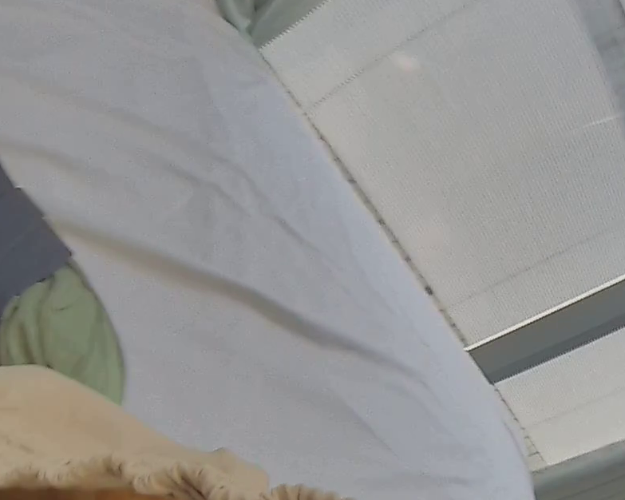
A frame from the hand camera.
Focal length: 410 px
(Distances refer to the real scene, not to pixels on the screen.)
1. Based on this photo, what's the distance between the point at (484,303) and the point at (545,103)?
0.696 m.
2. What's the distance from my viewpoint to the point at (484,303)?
1.374 m.
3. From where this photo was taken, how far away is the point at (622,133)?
1.041 m.
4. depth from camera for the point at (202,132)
0.630 m.
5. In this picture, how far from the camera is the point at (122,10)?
0.607 m.
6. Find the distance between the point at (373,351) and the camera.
0.721 m.
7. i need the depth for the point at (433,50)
1.104 m.
